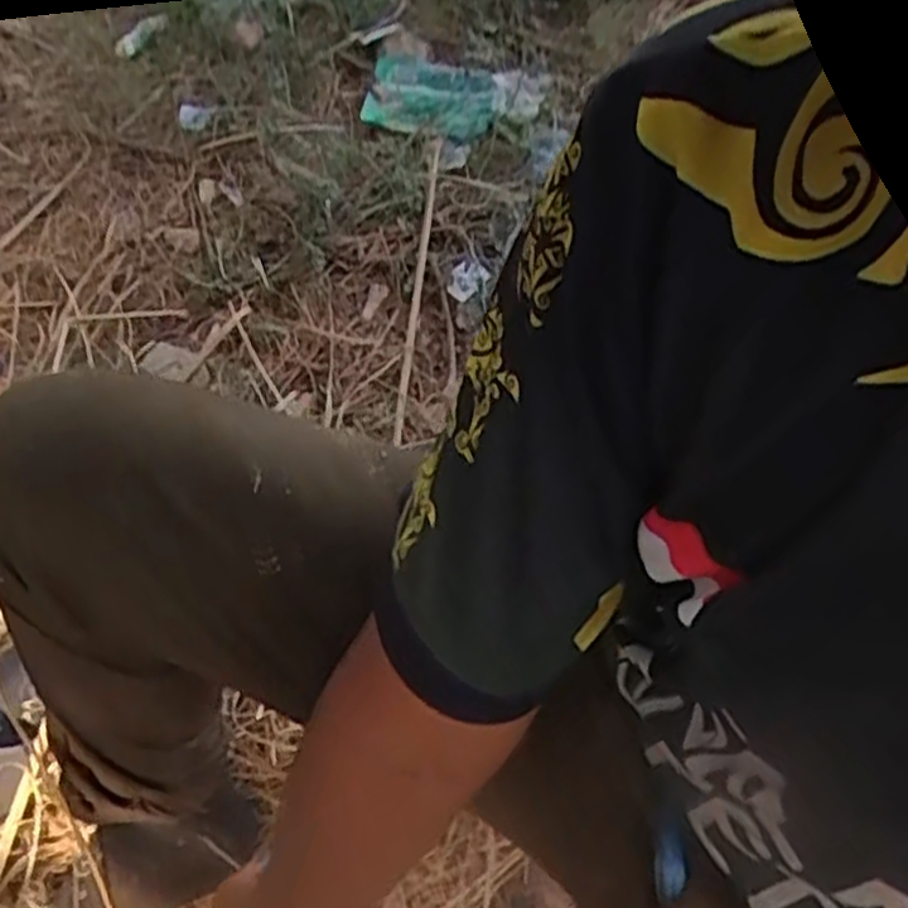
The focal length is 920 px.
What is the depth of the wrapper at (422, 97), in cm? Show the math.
Endpoints: (368, 91), (498, 115)
Real size ≈ 16.1 cm
Size in pixels = sqrt((498 - 368)^2 + (115 - 91)^2) = 132 px
Distance from the camera = focal length * real size / size in pixels = 920 * 16.1 / 132 = 112.2 cm
